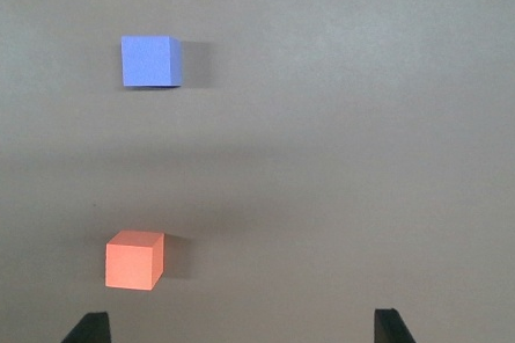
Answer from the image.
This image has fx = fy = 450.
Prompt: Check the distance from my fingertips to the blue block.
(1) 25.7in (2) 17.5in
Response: 2

